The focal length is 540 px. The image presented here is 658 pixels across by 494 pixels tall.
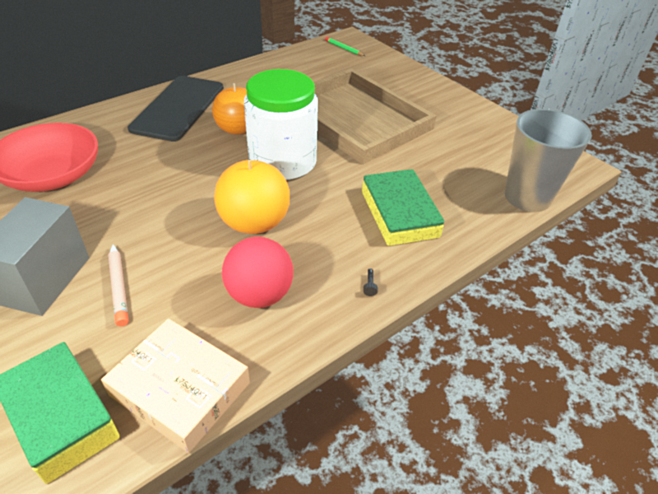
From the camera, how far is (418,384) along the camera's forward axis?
1486 millimetres

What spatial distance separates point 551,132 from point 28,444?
0.597 metres

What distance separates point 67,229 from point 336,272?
0.264m

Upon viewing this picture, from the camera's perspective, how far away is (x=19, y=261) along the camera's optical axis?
1.517 ft

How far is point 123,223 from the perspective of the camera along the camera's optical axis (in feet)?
1.972

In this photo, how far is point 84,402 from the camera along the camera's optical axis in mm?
410

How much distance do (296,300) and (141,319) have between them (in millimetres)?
147

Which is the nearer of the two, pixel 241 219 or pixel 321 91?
pixel 241 219

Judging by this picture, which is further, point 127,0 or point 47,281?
point 127,0

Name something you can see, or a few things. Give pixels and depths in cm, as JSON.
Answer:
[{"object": "phone", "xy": [176, 109], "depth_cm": 76.0}, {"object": "sponge", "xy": [402, 207], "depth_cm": 59.8}, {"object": "box", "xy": [177, 384], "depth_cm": 43.2}, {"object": "cup", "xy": [541, 160], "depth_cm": 58.2}]

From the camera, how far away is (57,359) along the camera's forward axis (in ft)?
1.430

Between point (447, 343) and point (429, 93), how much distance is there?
0.933 metres

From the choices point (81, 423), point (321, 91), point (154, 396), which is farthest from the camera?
point (321, 91)

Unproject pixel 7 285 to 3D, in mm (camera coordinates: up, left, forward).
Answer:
(-34, 286, 484)

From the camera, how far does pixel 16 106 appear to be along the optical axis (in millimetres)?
1032

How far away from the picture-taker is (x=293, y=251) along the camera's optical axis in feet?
1.900

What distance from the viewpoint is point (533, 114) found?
2.027 ft

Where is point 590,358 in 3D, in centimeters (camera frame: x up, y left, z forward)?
(-32.1, -75.5, 156.5)
